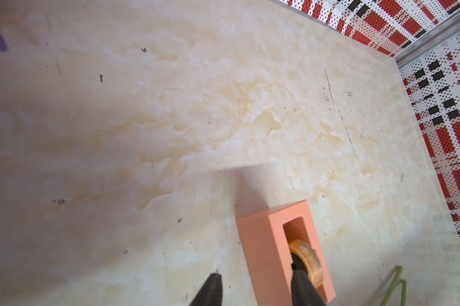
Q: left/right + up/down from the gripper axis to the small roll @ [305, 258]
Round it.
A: 4 centimeters right / 3 centimeters down
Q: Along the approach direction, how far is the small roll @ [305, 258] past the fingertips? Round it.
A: 4 centimeters
